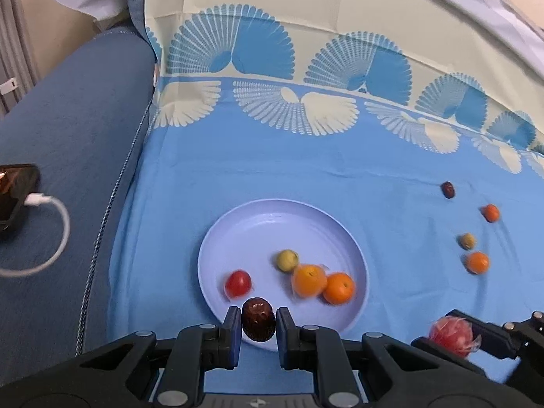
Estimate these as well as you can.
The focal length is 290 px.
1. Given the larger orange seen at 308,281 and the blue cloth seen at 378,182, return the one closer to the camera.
The larger orange is closer.
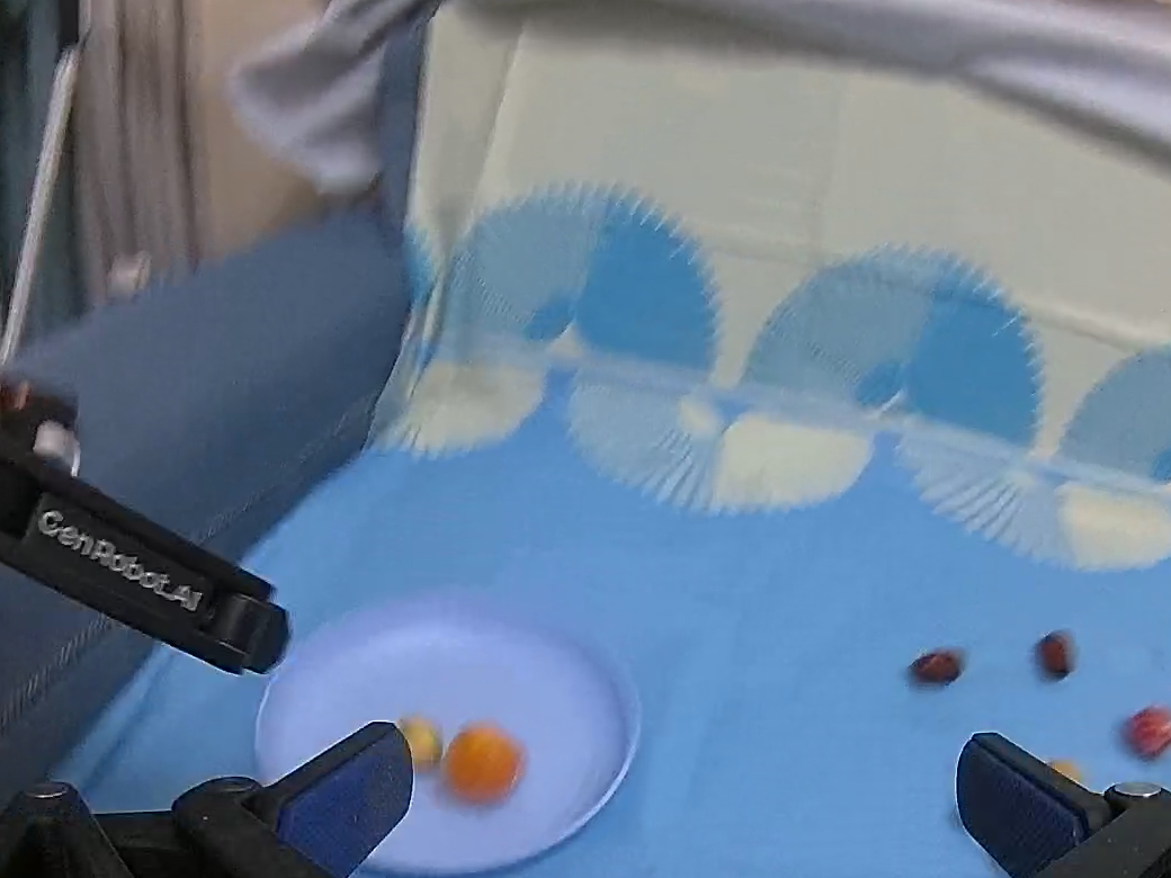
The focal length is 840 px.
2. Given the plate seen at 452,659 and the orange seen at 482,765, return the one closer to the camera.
The orange is closer.
